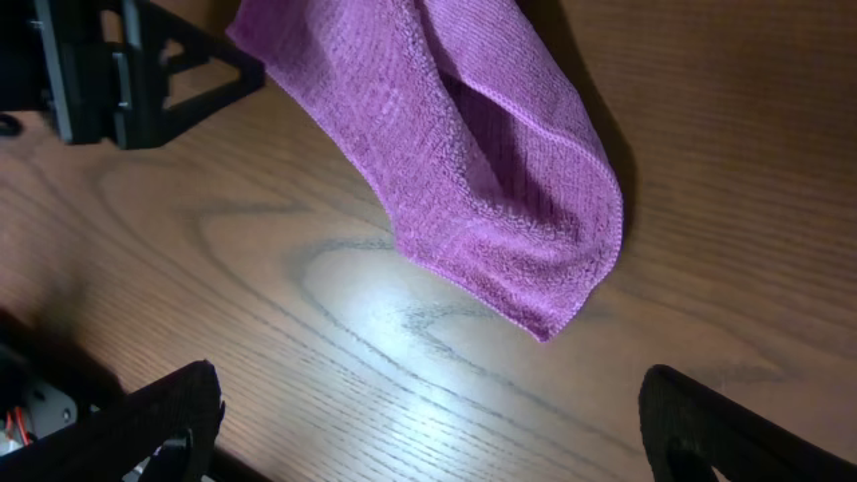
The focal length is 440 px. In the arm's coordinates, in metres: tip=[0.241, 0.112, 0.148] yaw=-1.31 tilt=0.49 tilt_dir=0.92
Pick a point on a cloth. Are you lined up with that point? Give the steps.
Cloth: at (433, 87)
Spot straight below the gripper: (512, 291)
Gap right in the image: about -0.033 m
Gap up in the image: about 0.101 m
Image right, in the arm's axes = (cos(yaw), sin(yaw)) = (cos(-1.31), sin(-1.31)) = (0.258, -0.966)
Image up, in the arm's axes = (-sin(yaw), cos(yaw)) = (0.966, 0.258)
Move = gap right * image right + gap up * image up = -0.033 * (0.258, -0.966) + 0.101 * (0.966, 0.258) = (0.089, 0.058) m
Target = tip + move = (0.241, 0.112) + (0.089, 0.058) = (0.330, 0.170) m
Distance to move = sqrt(0.089^2 + 0.058^2) = 0.106 m
Lined up (within 0.02 m)? 0.106 >= 0.02, so no
